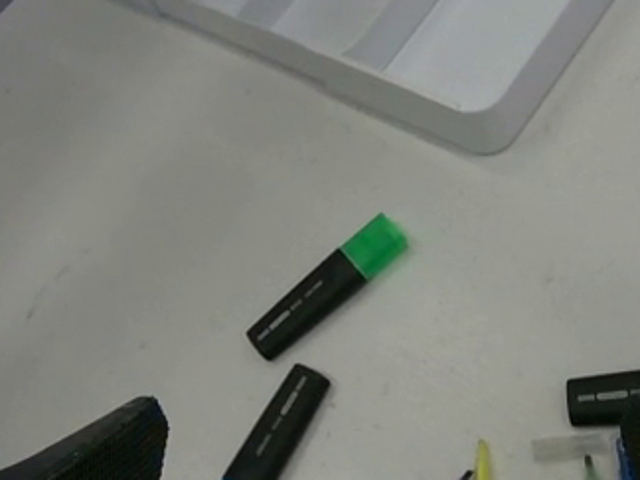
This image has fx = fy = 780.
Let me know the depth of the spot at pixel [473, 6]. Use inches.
20
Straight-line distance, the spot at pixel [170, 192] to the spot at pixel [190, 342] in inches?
5
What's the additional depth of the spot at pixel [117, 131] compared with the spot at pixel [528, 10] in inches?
4
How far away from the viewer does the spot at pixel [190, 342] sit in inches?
19
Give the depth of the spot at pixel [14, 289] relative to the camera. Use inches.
22
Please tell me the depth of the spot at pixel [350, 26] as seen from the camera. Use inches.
21
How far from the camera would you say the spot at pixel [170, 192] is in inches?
21
